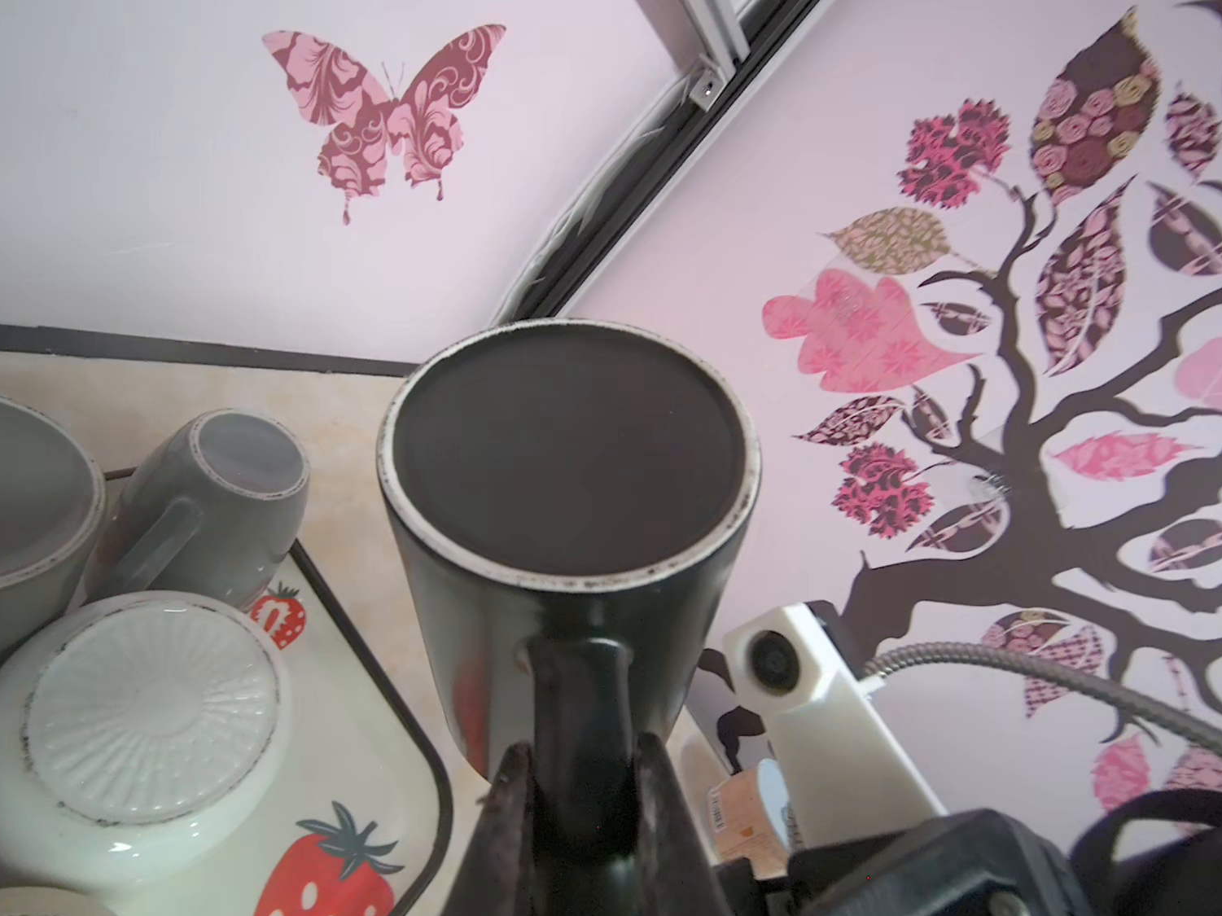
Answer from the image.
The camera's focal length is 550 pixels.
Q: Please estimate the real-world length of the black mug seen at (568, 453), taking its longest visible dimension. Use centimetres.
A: 10.1 cm
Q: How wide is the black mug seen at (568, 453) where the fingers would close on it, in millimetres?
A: 62 mm
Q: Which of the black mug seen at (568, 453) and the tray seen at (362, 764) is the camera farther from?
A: the tray
